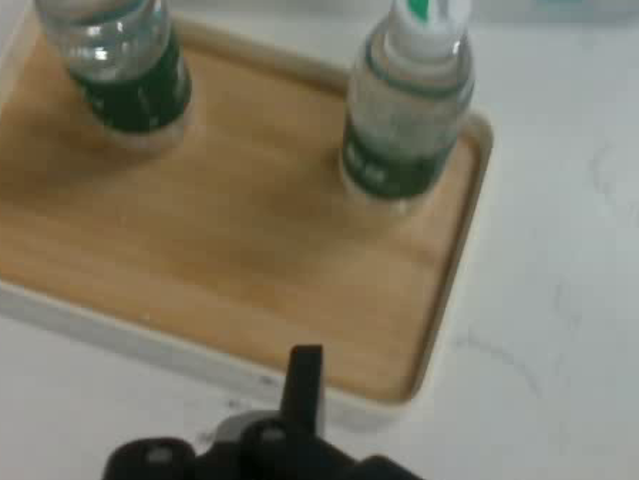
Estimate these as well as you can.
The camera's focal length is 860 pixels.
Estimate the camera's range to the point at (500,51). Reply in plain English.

Roughly 54.8 cm from the viewpoint.

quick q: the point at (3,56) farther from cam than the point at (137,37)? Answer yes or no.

Yes

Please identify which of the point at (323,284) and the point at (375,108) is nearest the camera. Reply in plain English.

That's the point at (375,108).

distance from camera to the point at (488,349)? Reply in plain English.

The point at (488,349) sits about 49.4 cm away.

